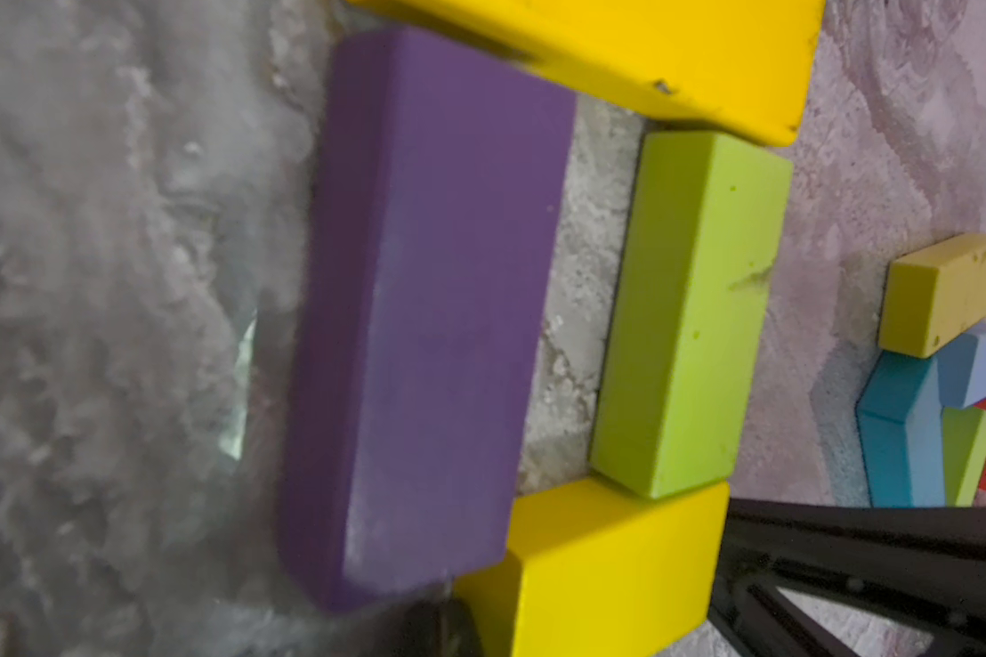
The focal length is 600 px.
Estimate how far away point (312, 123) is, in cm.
7.2
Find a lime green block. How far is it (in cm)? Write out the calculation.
Location: (710, 184)
Edges: (656, 498), (722, 133)
Size in the image = sqrt((722 - 656)^2 + (498 - 133)^2) = 371 px
Physical size ≈ 5.9 cm
Distance from the camera = focal length * physical size / size in the image = 600 * 5.9 / 371 = 9.5 cm
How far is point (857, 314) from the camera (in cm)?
19.3
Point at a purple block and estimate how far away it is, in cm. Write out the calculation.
Location: (443, 129)
Edges: (373, 600), (460, 44)
Size in the image = sqrt((460 - 373)^2 + (600 - 44)^2) = 563 px
Physical size ≈ 6.0 cm
Distance from the camera = focal length * physical size / size in the image = 600 * 6.0 / 563 = 6.4 cm
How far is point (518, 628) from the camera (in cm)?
8.8
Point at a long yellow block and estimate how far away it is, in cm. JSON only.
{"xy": [941, 281], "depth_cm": 19.5}
